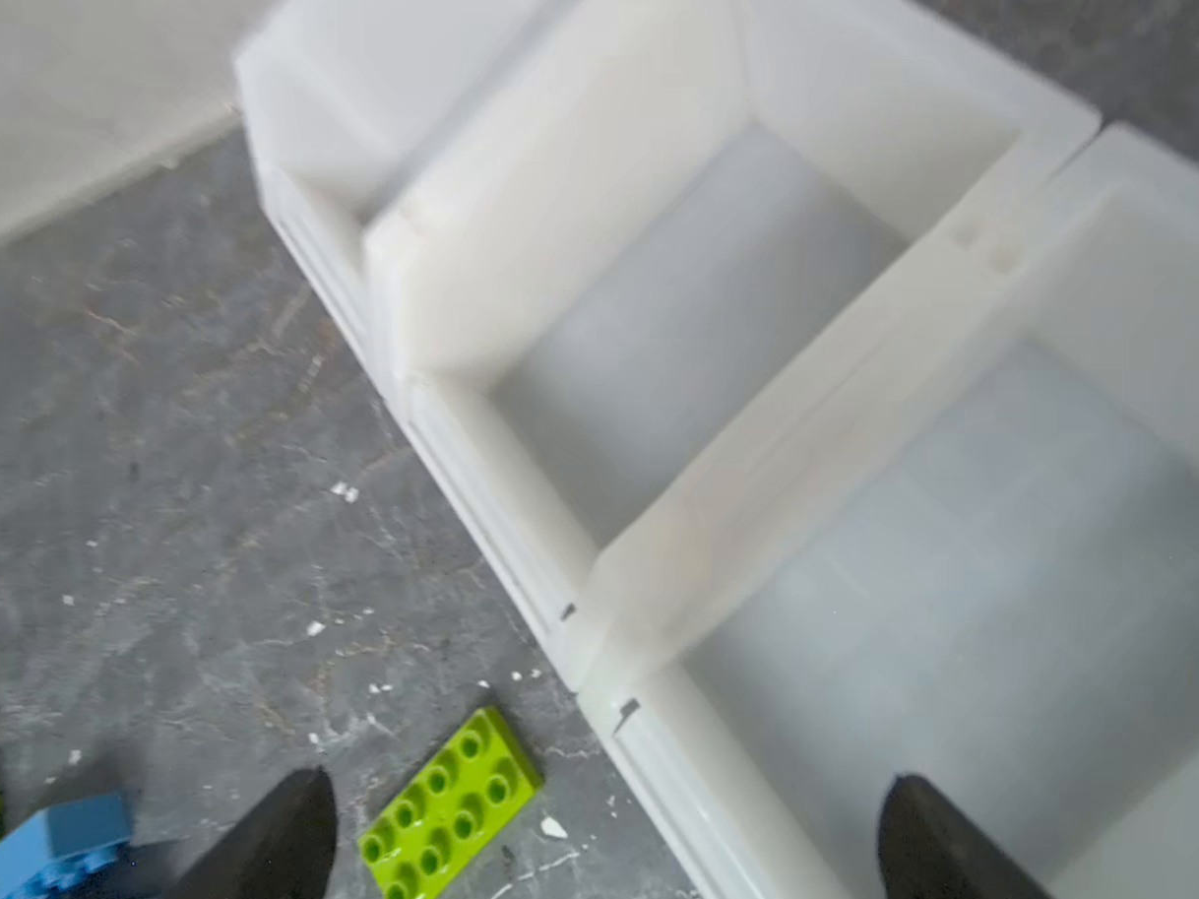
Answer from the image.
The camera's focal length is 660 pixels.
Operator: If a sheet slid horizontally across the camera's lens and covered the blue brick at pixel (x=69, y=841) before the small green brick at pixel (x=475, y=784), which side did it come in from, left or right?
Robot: left
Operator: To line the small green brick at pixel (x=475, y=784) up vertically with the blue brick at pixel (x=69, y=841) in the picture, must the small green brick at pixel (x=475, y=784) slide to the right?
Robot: no
